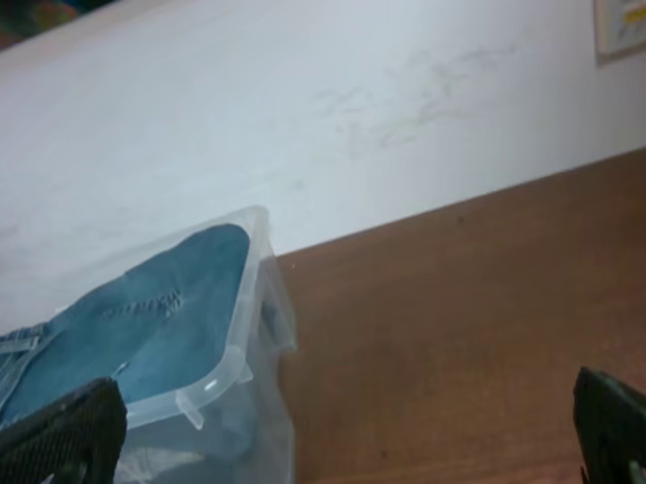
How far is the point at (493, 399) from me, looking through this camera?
32.7 cm
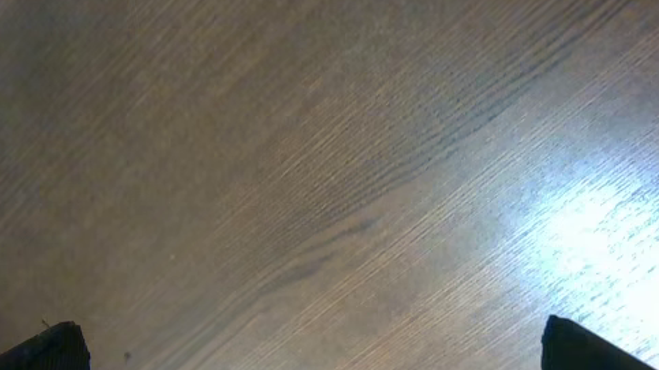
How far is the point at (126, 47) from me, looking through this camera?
28.9 cm
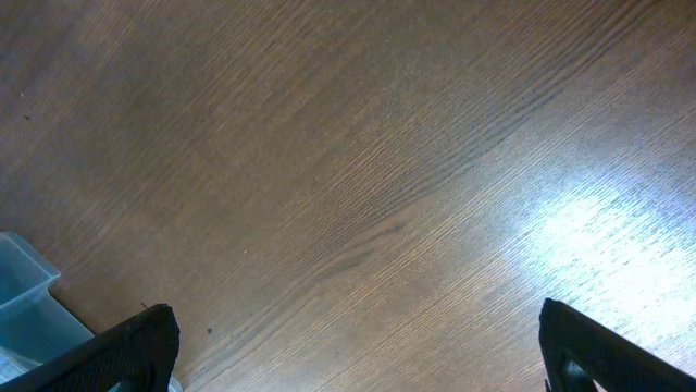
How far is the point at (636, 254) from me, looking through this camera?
30.2 cm
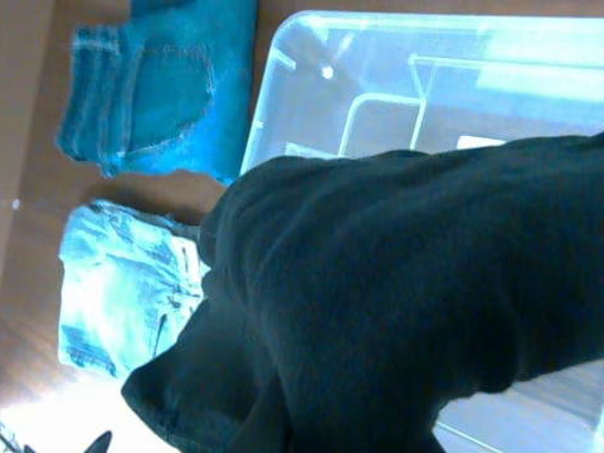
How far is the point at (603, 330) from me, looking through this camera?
9.4 cm
